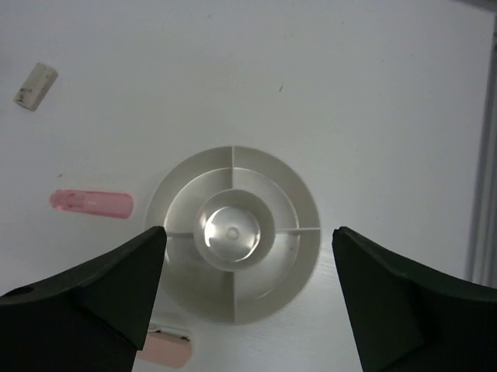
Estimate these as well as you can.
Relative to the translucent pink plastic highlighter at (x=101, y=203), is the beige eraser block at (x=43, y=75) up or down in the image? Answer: Up.
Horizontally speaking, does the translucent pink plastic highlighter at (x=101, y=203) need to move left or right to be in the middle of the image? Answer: Right.
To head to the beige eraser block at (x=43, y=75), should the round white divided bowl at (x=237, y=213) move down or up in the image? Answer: Up.
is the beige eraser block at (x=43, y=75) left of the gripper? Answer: Yep.
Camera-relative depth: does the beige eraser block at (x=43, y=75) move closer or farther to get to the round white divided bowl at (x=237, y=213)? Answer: Closer.
